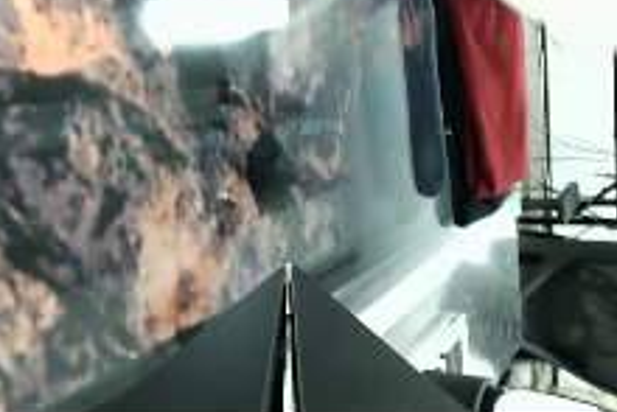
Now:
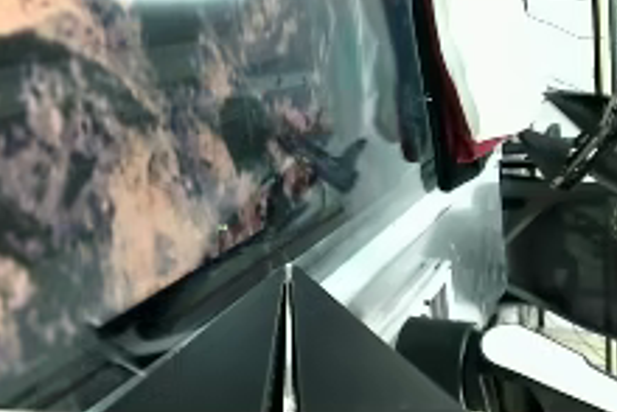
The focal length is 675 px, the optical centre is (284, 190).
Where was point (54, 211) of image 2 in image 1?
[86, 241]
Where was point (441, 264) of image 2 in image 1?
[457, 318]
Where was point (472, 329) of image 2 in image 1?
[487, 385]
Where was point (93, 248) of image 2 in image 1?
[120, 277]
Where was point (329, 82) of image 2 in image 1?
[353, 133]
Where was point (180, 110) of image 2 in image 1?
[209, 152]
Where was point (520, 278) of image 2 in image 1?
[535, 335]
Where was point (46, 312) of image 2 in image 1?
[71, 335]
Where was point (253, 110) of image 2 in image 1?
[279, 156]
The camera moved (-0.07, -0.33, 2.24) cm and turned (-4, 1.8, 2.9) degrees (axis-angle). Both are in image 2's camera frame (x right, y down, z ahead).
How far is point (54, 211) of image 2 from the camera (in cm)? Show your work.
In image 1: (86, 241)
Lens distortion: small
Corrected for the turn = (86, 241) rotated by (4, -1.8, -2.9) degrees = (65, 205)
Parallax in x = 65 - 54 = 11 px
Pixels from centre = 65 - 284 = -219 px
Depth = (focal length * move right - pixels from centre * move ahead) / parallax = (675 * (-0.07) - (-219) * 2.24) / 11 = (-47.25 - (-490.56)) / 11 = 443.31 / 11 = 40.3 cm
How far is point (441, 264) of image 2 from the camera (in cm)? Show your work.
In image 1: (457, 318)
Lens distortion: small
Corrected for the turn = (457, 318) rotated by (4, -1.8, -2.9) degrees = (438, 261)
Parallax in x = 438 - 441 = -3 px, too small to triangulate
Depth by eye ≈ 88.4 cm
